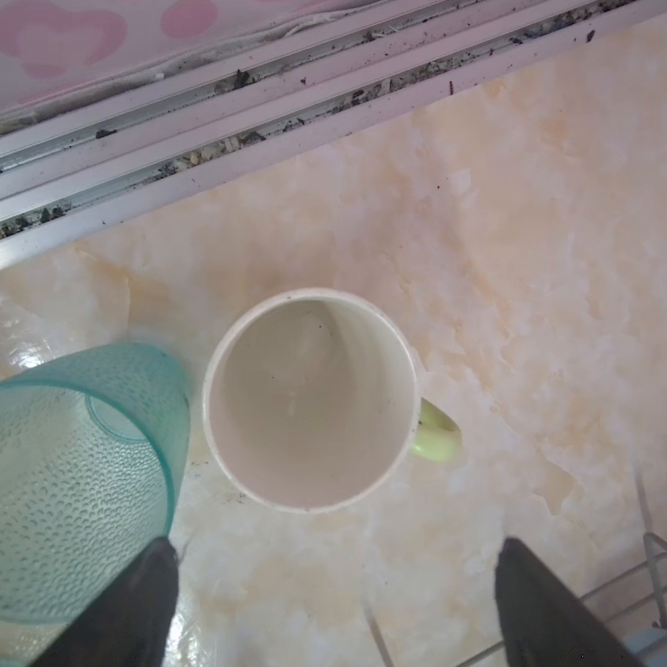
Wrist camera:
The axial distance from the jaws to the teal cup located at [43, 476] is 82 mm.
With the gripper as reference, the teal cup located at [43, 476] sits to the left.
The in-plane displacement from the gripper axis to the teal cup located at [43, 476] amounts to 130 mm left and 55 mm down.
